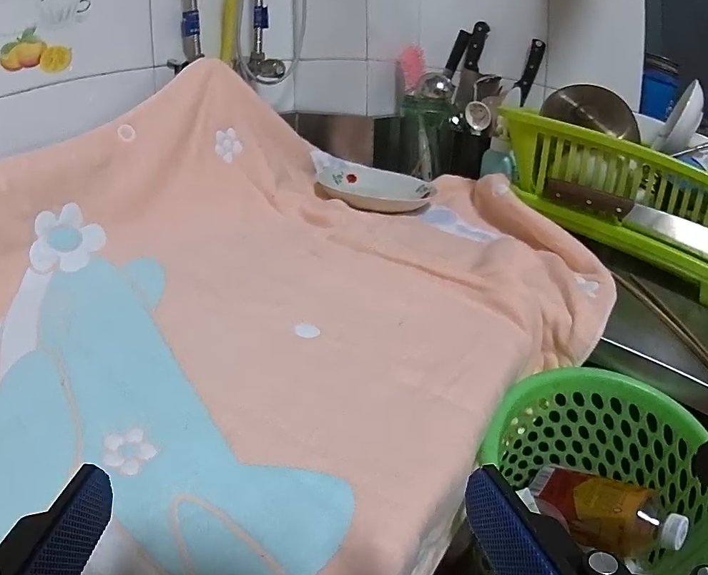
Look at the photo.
Measured in 3D, the distance from the spot at (538, 546) to the spot at (151, 64) is 67.7 cm.
The scene depth at the spot at (274, 121) is 62.4 cm.
The spot at (538, 546) appears at a camera distance of 7.3 cm.
The depth of the spot at (373, 367) is 31.7 cm.
The range from the camera to the spot at (574, 377) is 38.6 cm.
As for the spot at (592, 121) and the spot at (323, 112), the farther away is the spot at (323, 112).
